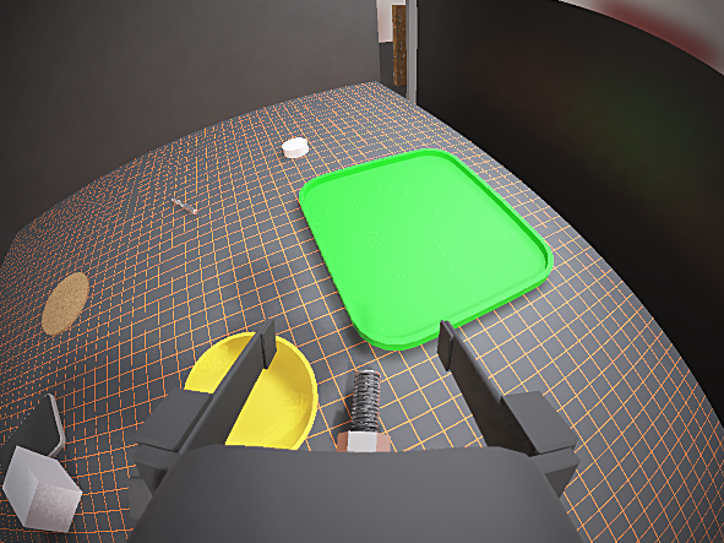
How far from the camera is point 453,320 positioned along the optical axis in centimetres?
25.3

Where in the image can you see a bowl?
[271,396]

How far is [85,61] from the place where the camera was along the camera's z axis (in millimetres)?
337

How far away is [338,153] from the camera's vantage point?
0.442m

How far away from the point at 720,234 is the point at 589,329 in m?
0.234

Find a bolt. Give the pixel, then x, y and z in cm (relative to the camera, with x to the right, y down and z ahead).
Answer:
(364, 417), at (0.2, 9.8, 19.8)

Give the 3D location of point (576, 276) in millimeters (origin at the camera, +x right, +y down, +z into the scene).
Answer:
(225, 5, 283)

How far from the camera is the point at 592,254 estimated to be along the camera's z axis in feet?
0.983

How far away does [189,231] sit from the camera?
363 mm

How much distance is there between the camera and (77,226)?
1.346 ft

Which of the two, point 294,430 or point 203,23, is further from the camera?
point 203,23

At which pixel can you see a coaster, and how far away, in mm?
(65, 304), 297 mm

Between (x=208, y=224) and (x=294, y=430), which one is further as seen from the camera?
(x=208, y=224)

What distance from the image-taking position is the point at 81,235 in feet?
1.280

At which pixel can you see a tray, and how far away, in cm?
[420, 245], 31.7 cm

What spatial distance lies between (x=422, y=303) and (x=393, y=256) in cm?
5.9

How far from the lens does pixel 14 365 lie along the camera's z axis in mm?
240

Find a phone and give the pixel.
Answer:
(44,429)

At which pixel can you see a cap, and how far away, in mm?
(295,147), 437 mm

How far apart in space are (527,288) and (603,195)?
0.262 metres

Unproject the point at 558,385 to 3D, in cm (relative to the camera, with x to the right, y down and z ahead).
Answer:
(16.2, 9.4, 21.8)

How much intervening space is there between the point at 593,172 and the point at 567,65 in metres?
0.164

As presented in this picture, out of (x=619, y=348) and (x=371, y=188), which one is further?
(x=371, y=188)
